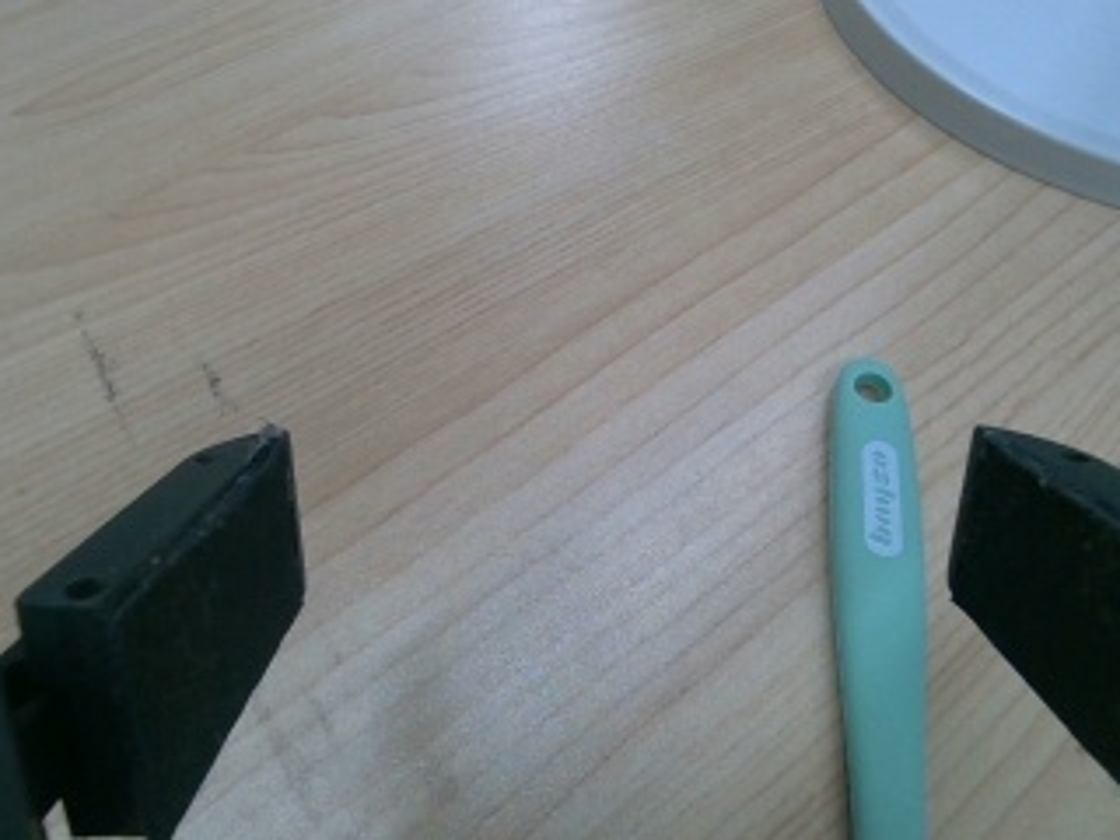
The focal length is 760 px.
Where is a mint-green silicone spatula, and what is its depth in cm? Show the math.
Pixel: (883, 593)
Edge pixels: (831, 598), (925, 598)
Size in pixels = 925 - 831 = 94 px
Physical size ≈ 1.7 cm
Depth = focal length × physical size / size in pixels = 760 × 1.7 / 94 = 13.7 cm
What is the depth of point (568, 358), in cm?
17.7
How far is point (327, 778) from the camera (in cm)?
13.5
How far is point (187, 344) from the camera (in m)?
0.18
